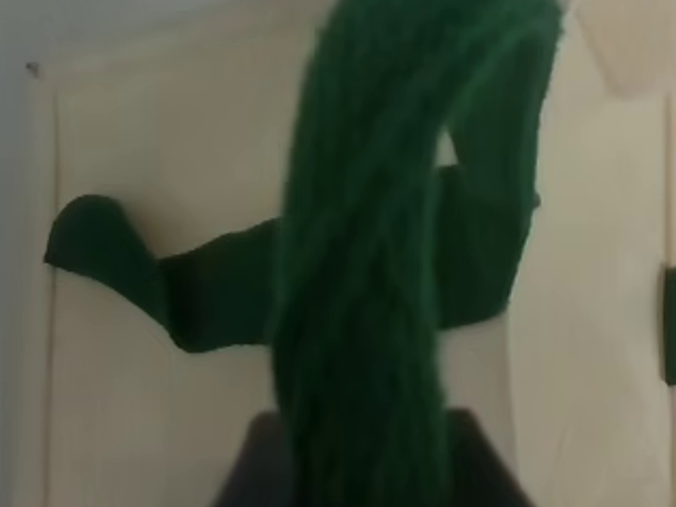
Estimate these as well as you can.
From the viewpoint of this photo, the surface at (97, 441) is 47 cm away.
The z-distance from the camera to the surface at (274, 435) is 11 cm.
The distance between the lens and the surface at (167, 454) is 46 cm.
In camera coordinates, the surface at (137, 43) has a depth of 49 cm.
